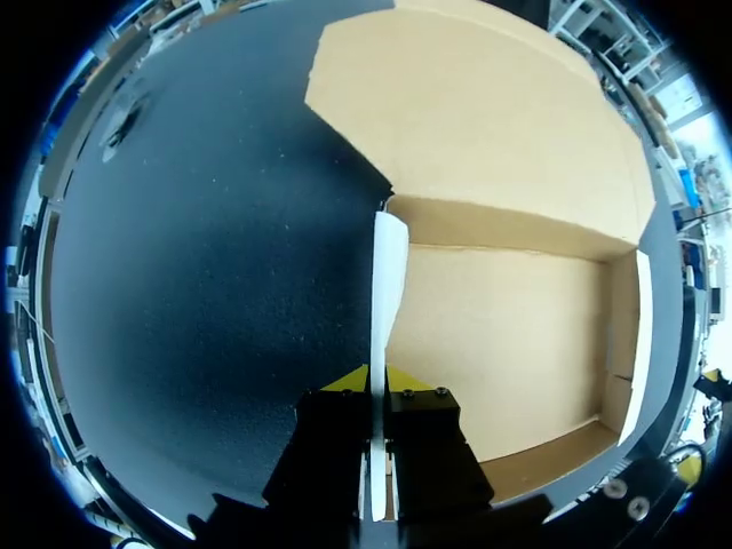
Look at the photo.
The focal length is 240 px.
Give me the depth of the surface at column 532, row 420.
=> About 12cm
From where this photo was taken, how far away is the surface at column 329, row 128?
=> About 12cm
If I'm looking through this camera, how far away is the surface at column 478, row 291?
=> About 12cm
Please report the distance between the lens and the surface at column 245, row 403.
=> About 11cm
How far away does the surface at column 565, row 302 sit from the point where this was shot?
=> About 12cm
If I'm looking through this camera, how far away is the surface at column 356, row 184?
=> About 12cm
Judge whether the surface at column 357, row 220 lies more than 9.5cm away from the camera. Answer yes or no.
=> Yes
